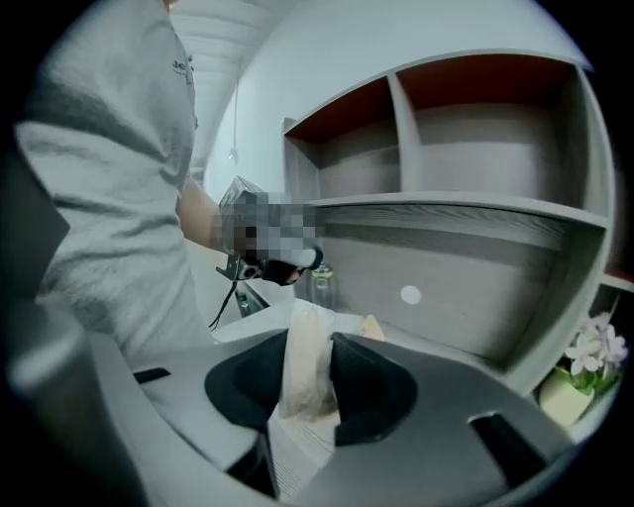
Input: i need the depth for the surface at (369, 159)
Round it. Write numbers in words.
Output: thirty-three centimetres
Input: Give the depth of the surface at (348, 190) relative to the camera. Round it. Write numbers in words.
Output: forty centimetres
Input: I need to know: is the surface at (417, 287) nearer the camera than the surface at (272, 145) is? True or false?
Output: true
